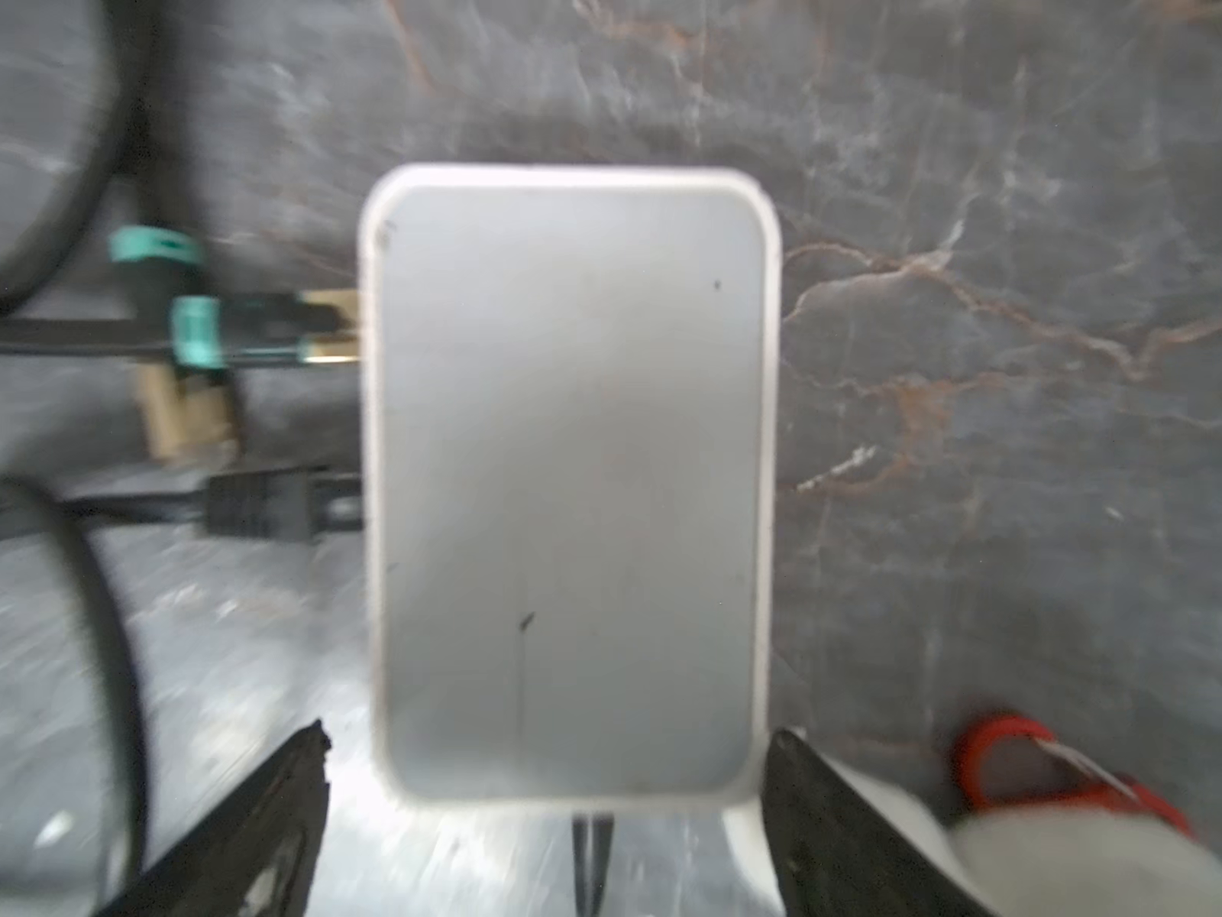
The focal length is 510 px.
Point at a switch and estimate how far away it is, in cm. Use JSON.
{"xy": [573, 476], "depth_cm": 8.8}
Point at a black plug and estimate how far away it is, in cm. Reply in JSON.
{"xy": [276, 505], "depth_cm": 9.9}
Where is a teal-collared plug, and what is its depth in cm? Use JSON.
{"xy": [257, 329], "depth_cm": 9.2}
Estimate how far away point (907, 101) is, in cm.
10.5
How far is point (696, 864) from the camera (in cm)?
11.7
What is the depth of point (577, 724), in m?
0.091
